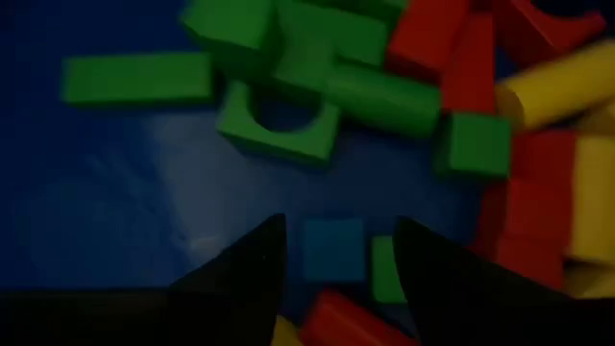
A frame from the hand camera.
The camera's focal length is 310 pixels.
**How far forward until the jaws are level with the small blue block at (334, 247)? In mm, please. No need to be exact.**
roughly 34 mm

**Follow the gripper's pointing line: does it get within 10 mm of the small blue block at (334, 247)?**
no

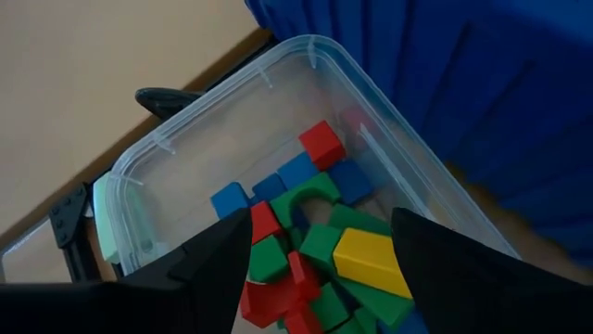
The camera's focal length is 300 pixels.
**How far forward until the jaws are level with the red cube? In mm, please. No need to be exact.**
roughly 167 mm

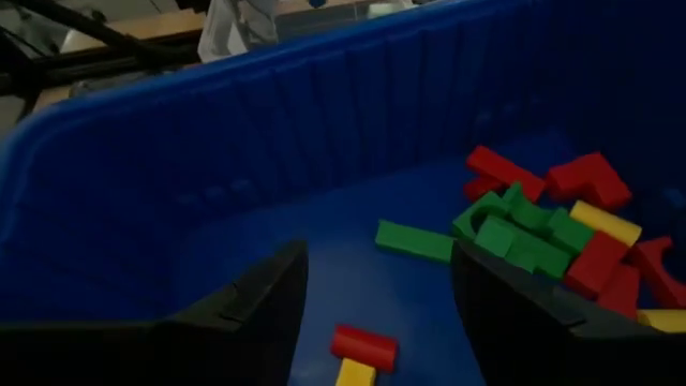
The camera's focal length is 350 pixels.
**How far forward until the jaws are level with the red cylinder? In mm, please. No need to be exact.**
roughly 151 mm

